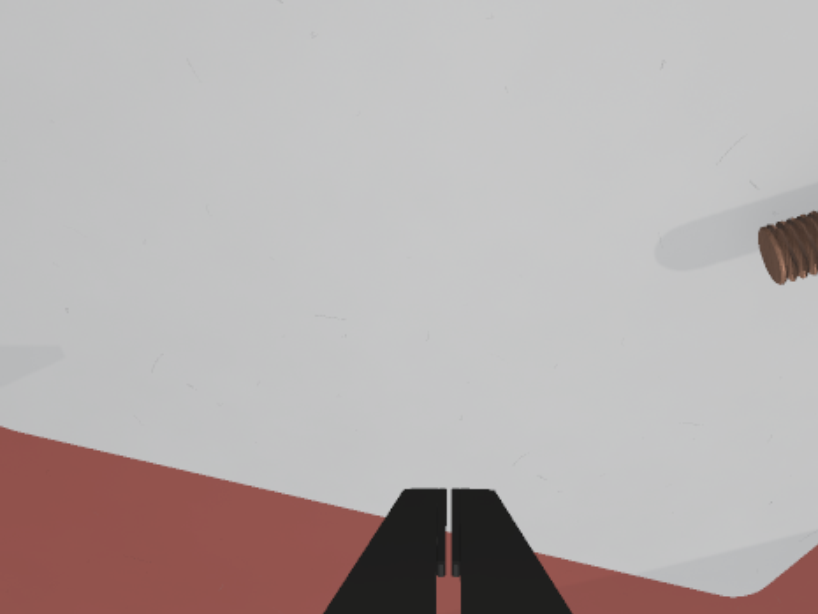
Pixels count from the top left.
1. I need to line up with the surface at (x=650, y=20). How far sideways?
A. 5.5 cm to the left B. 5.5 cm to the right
B.
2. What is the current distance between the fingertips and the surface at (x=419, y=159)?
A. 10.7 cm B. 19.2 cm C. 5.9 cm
A.
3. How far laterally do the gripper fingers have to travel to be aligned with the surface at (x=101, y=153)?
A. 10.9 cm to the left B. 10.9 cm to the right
A.
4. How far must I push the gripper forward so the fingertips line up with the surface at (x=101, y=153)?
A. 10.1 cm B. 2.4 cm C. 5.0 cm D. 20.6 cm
A.
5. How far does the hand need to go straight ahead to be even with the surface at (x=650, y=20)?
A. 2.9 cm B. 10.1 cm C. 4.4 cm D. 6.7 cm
B.
